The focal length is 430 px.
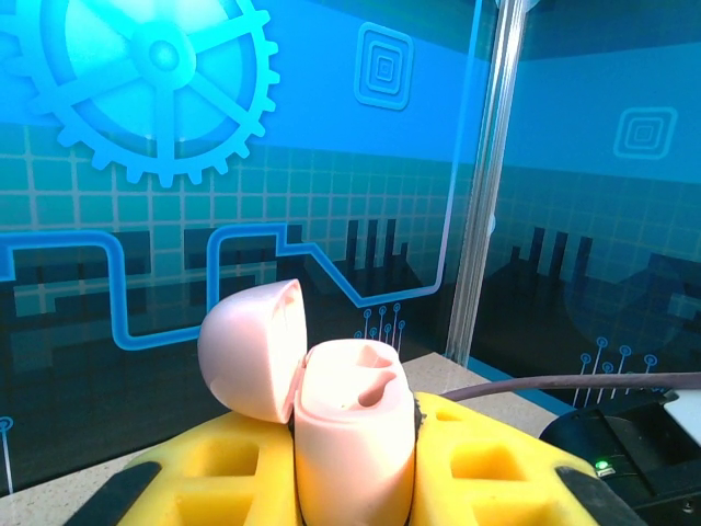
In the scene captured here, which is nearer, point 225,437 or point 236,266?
point 225,437

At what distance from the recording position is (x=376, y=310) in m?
0.78

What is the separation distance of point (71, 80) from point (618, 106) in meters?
0.75

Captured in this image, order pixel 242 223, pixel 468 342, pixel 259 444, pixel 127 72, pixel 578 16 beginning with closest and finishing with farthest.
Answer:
pixel 259 444, pixel 127 72, pixel 242 223, pixel 578 16, pixel 468 342

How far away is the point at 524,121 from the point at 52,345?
0.82 meters

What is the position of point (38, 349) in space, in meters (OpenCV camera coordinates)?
(-0.341, 0.095, 0.462)

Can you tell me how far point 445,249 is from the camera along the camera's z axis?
2.830ft

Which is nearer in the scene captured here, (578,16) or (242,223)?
(242,223)

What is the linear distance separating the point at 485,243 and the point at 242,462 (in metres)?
0.86

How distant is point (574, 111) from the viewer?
2.378ft

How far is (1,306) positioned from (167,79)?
0.30 meters

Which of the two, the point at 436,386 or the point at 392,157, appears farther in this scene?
the point at 436,386

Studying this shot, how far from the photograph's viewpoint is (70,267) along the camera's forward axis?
0.46 m

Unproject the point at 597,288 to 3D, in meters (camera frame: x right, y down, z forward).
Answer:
(0.423, 0.045, 0.725)

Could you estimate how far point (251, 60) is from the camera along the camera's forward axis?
1.750 ft

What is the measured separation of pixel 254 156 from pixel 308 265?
7.32 inches

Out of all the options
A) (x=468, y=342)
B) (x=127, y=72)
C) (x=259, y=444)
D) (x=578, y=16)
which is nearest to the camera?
(x=259, y=444)

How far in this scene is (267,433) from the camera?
7.3cm

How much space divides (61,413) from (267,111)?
1.461ft

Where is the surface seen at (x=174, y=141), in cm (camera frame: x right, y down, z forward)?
(-20.8, -14.2, 50.1)

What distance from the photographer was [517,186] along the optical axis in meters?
0.82

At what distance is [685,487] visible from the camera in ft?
0.51

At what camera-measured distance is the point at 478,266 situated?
88.8 centimetres
